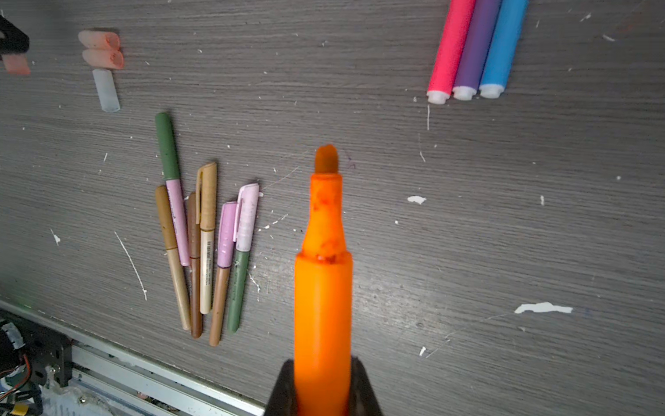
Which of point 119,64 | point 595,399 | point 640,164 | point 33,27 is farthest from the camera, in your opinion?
point 33,27

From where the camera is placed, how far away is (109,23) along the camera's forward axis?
283 mm

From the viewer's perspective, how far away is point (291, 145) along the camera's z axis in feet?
0.814

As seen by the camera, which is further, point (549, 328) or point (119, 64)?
point (119, 64)

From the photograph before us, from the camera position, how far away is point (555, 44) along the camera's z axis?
193 millimetres

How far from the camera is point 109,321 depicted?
33.5cm

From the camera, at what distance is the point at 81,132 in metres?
0.311

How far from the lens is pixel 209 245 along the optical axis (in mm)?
271

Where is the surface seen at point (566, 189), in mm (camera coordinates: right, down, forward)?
(155, -12, 201)

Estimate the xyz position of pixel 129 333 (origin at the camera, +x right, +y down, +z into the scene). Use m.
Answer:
(-0.231, 0.134, 0.328)

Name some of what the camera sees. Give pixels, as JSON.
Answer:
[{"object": "bright orange plastic marker", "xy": [323, 295]}]

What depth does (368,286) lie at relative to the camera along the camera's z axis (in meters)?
0.245

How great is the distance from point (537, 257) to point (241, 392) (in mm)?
285

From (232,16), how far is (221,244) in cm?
18.6

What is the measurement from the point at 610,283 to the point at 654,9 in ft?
0.514

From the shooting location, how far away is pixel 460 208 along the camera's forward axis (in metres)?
0.220

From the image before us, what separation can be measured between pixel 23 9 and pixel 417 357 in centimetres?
52.5

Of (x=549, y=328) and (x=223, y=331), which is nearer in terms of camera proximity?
(x=549, y=328)
